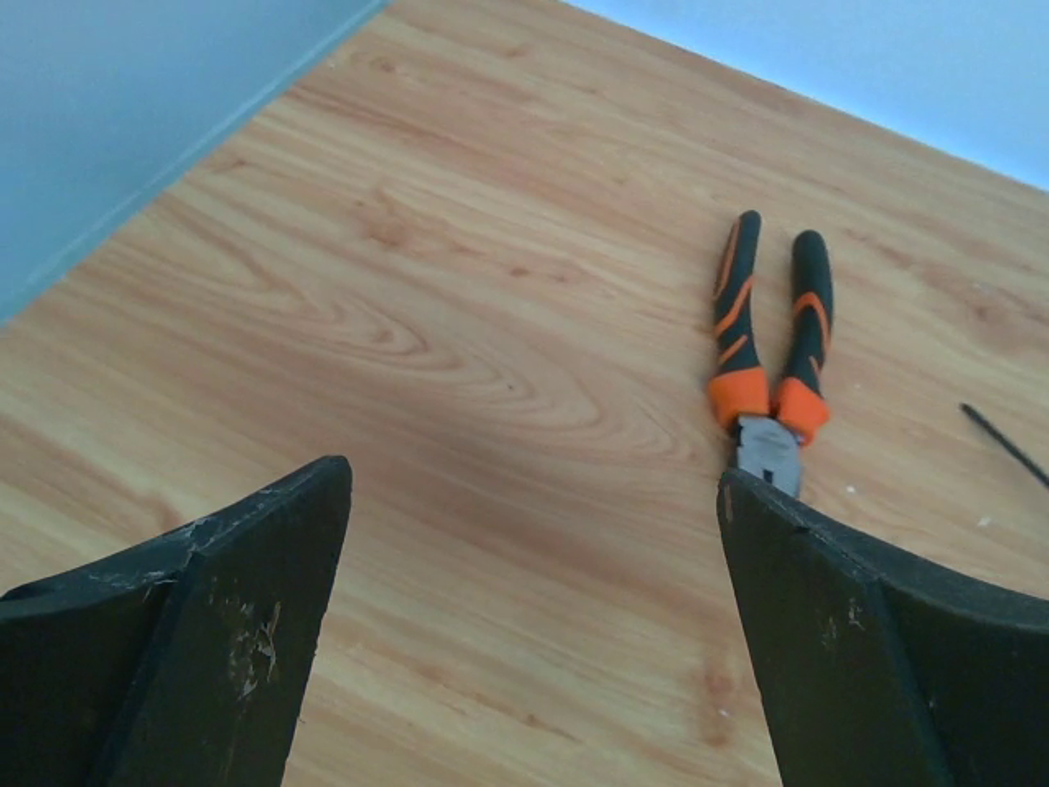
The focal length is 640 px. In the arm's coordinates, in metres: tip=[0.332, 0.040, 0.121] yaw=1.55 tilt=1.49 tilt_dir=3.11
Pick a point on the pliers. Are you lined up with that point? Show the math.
Pliers: pixel (771, 427)
Going straight down, the gripper lands at: (493, 612)
Error right in the image ≈ 0.114 m
Error up in the image ≈ 0.082 m
Image right, in the arm's axes = (cos(yaw), sin(yaw)) = (cos(1.55), sin(1.55)) = (0.021, 1.000)
Image up, in the arm's axes = (-sin(yaw), cos(yaw)) = (-1.000, 0.021)
Move = error right × image right + error up × image up = 0.114 × (0.021, 1.000) + 0.082 × (-1.000, 0.021) = (-0.080, 0.116) m
Goal = tip + move = (0.332, 0.040) + (-0.080, 0.116) = (0.252, 0.156) m
Length of the move = √((-0.080)² + 0.116²) = 0.141 m
Lined up (within 0.02 m)? 0.141 ≥ 0.02, so no
